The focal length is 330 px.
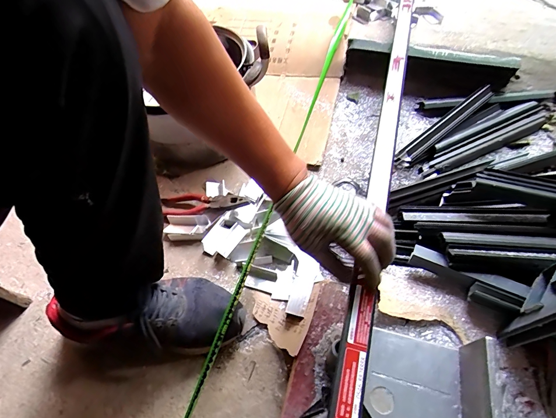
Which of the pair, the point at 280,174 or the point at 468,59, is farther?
the point at 468,59

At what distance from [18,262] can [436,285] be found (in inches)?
29.25

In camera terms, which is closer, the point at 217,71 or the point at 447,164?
the point at 217,71

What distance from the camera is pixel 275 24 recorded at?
0.945 metres

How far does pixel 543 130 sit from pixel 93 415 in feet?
3.269

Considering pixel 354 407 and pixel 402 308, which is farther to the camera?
pixel 402 308

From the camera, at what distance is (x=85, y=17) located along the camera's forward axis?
19.5cm

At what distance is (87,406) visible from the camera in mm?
473

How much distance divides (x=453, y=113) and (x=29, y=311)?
0.904 m

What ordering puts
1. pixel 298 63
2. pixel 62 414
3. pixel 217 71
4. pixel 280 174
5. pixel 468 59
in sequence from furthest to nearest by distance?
1. pixel 298 63
2. pixel 468 59
3. pixel 62 414
4. pixel 280 174
5. pixel 217 71

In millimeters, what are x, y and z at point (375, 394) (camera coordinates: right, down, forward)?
(109, 207, 368)

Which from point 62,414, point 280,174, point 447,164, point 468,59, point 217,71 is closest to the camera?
point 217,71

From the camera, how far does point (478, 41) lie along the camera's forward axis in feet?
2.891

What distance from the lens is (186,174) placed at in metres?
0.721

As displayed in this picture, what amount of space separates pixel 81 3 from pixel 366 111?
27.66 inches

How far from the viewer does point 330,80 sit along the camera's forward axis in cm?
84.0

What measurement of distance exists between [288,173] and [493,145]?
546 mm

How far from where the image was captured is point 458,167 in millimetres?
649

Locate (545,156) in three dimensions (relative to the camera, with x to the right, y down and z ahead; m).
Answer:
(0.538, -0.105, 0.660)

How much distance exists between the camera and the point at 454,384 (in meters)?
0.368

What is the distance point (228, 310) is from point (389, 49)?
0.670 metres

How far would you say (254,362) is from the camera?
48.7 centimetres

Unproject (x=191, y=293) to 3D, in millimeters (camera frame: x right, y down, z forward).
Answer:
(-133, 130, 504)
